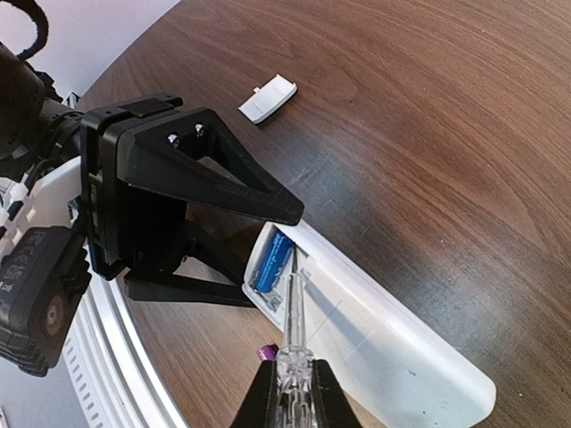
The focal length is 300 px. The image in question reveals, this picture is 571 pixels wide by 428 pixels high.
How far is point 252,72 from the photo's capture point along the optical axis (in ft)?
0.920

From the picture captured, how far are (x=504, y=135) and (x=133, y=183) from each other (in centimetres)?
23.0

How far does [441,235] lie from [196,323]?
0.181 metres

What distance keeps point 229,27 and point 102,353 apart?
399 mm

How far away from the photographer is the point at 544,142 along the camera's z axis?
16.1 centimetres

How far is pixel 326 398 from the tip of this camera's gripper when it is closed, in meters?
0.026

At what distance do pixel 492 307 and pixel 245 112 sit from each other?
24.2 centimetres

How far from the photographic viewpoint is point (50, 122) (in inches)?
5.37

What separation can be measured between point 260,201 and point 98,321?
0.243 metres

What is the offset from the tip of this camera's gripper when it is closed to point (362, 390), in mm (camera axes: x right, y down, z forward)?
(31, 26, 26)

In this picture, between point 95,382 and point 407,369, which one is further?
point 95,382

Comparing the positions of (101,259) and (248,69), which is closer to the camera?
(101,259)

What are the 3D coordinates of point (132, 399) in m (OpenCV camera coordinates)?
(-0.137, 0.164, 0.204)

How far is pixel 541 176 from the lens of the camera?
6.14 inches

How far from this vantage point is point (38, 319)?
0.070 m

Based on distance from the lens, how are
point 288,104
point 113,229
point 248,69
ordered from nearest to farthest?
1. point 113,229
2. point 288,104
3. point 248,69

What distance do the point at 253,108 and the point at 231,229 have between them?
0.110m

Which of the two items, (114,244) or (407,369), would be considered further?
(114,244)

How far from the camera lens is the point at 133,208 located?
5.23 inches

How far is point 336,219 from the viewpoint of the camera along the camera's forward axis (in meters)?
0.199

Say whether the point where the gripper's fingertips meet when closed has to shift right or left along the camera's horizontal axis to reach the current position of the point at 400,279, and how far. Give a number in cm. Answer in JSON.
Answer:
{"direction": "right", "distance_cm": 6.5}

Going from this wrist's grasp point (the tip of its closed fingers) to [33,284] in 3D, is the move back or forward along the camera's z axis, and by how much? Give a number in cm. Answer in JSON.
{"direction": "back", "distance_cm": 2.1}

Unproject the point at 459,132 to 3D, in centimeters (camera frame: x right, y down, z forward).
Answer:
(12.1, -5.7, 18.8)

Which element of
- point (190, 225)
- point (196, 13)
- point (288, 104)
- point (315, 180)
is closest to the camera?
point (190, 225)

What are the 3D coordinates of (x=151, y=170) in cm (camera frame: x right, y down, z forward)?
(-5.4, -1.6, 10.9)

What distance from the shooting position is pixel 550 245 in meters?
0.141

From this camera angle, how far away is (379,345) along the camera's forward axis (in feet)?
0.352
